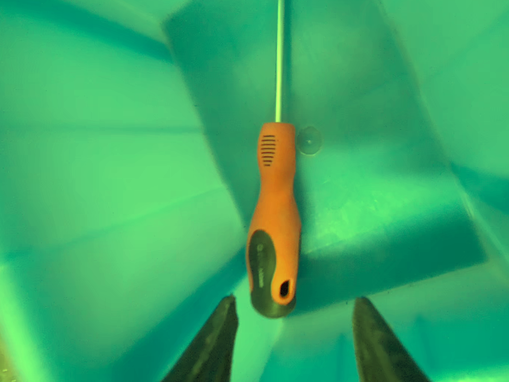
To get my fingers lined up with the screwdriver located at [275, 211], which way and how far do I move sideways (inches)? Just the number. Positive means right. -0.3
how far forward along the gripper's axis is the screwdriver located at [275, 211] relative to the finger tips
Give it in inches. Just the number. 1.8
